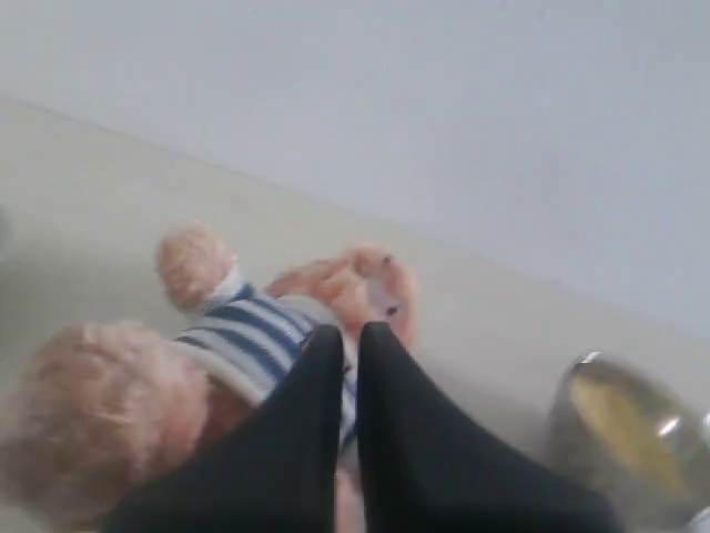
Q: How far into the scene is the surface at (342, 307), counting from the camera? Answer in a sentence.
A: The depth is 34.7 cm.
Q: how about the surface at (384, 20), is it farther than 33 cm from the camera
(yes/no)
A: yes
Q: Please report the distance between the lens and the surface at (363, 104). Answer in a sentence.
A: I'd estimate 63.8 cm.
